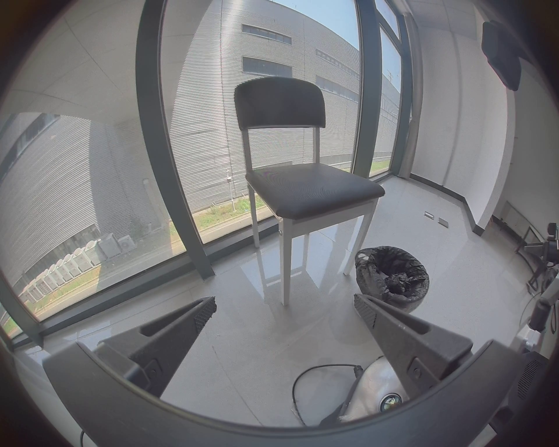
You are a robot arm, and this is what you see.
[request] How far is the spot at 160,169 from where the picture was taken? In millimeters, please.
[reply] 364 millimetres
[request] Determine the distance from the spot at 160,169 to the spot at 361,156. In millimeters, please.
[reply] 1489 millimetres
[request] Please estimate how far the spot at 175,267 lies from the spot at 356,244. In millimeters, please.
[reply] 827 millimetres
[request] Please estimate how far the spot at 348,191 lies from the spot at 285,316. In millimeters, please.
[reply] 497 millimetres
